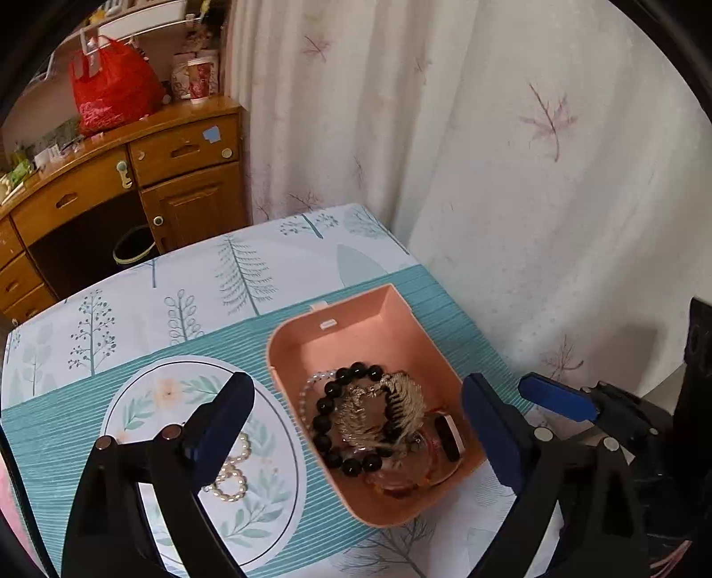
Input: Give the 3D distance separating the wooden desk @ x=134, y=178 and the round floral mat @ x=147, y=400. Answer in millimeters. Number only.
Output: 710
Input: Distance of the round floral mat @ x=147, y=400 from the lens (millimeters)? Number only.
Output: 186
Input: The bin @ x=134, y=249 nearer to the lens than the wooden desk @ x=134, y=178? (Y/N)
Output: N
